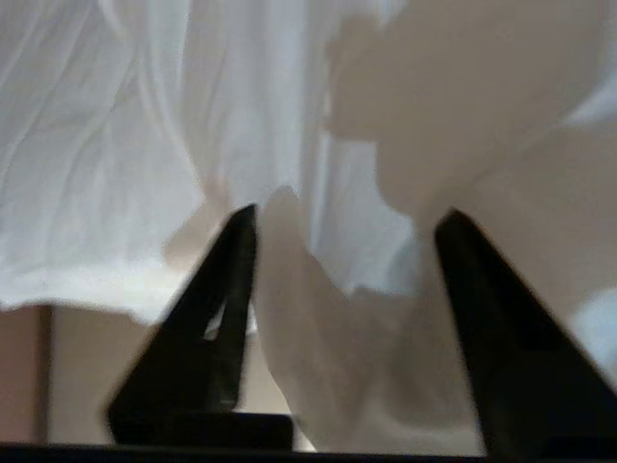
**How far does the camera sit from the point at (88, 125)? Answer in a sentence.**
The z-distance from the camera to the point at (88, 125) is 38.5 centimetres.

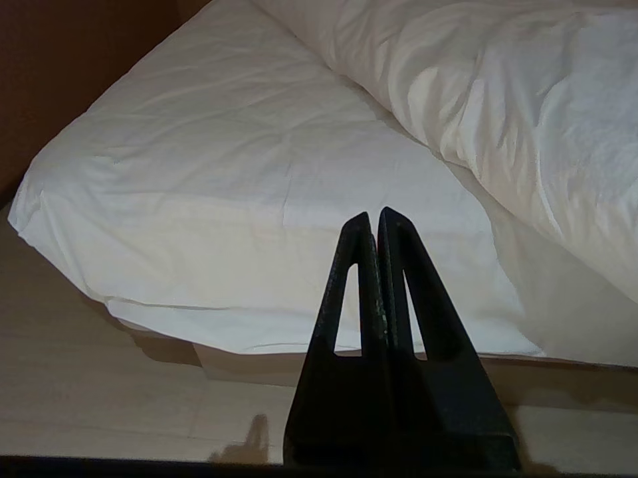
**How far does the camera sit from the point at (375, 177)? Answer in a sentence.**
The z-distance from the camera to the point at (375, 177) is 55.3 centimetres.

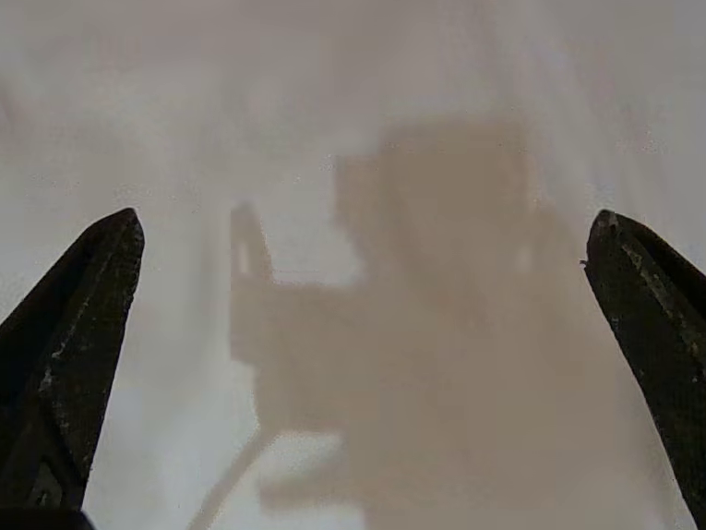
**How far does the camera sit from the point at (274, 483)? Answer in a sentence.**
The z-distance from the camera to the point at (274, 483) is 22.2 centimetres.

